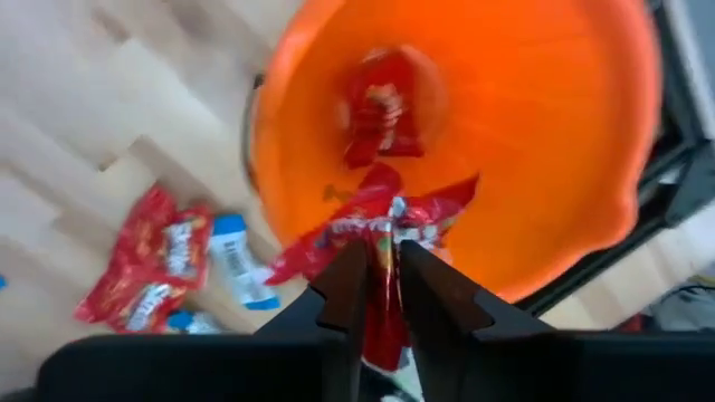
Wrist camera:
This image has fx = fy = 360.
Quick one: depth of pixel (299, 221)? (in meters) Tell me briefly.
The camera sees pixel (299, 221) at a depth of 0.16 m.
Is the separation between the red packet near (382, 266) and the camera under 0.05 m? Write 1 for yes and 0 for no.
0
Does pixel (615, 105) lie beyond 0.4 m of the camera? Write 1 for yes and 0 for no.
0
How much farther away does pixel (229, 151) sit than pixel (457, 344)? (in meters) Tell me briefly.
Seen from the camera, pixel (229, 151) lies further off than pixel (457, 344) by about 0.20 m.
Say the depth of pixel (288, 92). (in meters) Tell me briefly.
The camera is separated from pixel (288, 92) by 0.12 m.
How far does pixel (172, 56) lie from the point of view of this shot? (in meters) Tell me briefly.
Pixel (172, 56) is at a depth of 0.23 m.
